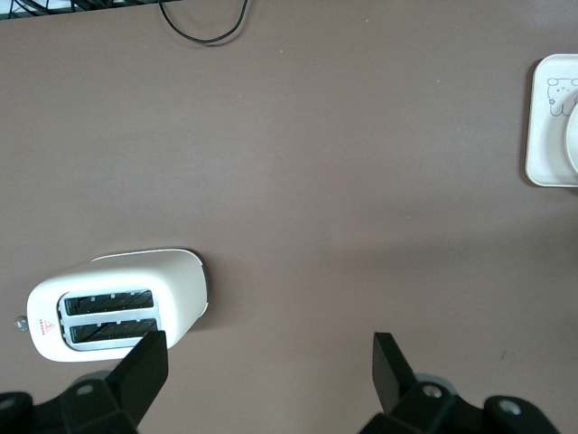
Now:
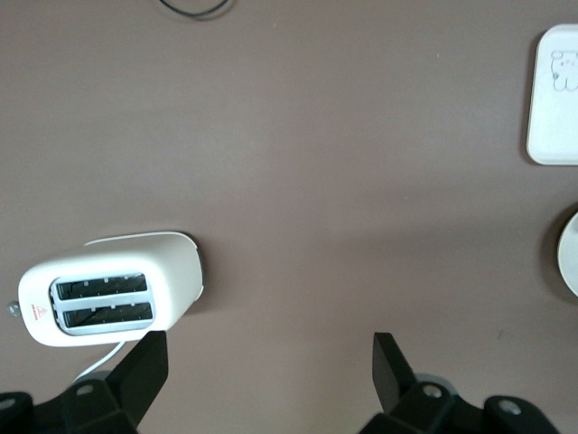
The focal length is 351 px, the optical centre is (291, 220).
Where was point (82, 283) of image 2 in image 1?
[89, 298]
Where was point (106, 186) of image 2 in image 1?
[115, 203]
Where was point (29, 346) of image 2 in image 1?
[35, 361]
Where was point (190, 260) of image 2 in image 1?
[195, 277]
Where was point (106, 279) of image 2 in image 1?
[112, 295]
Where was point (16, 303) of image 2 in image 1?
[24, 318]
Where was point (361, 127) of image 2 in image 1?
[364, 149]
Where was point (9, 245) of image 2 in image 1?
[18, 260]
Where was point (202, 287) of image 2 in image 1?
[207, 304]
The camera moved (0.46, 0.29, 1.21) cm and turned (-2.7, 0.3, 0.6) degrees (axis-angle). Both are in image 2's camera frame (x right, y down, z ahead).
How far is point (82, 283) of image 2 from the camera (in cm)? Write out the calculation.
Same point in image 1: (89, 298)
Lens distortion: small
Corrected for the turn = (89, 298) rotated by (2.7, -0.3, -0.6) degrees = (89, 283)
Parallax in x = 89 - 82 = 7 px, too small to triangulate
Estimated depth ≈ 50.6 cm
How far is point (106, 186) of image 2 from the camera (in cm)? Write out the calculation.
Same point in image 1: (115, 203)
Lens distortion: small
Corrected for the turn = (115, 203) rotated by (2.7, -0.3, -0.6) degrees = (112, 188)
Parallax in x = 112 - 106 = 6 px, too small to triangulate
Estimated depth ≈ 61.4 cm
